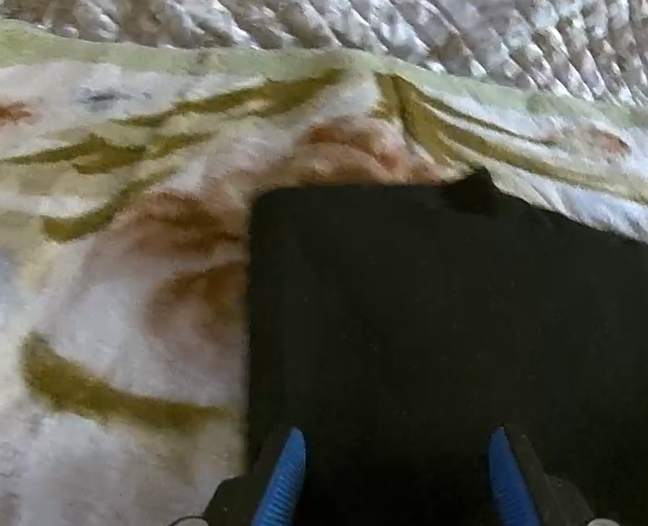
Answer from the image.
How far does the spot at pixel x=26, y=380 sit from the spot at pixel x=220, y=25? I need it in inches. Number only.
15.8
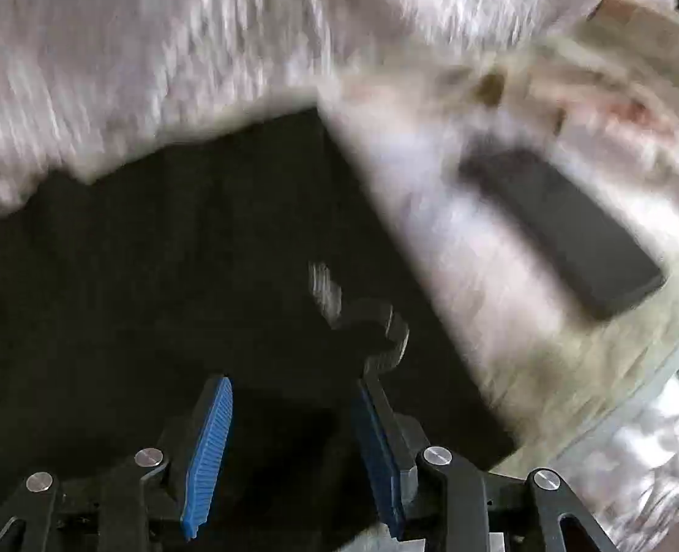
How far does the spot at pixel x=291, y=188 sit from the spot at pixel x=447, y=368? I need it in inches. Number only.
6.7
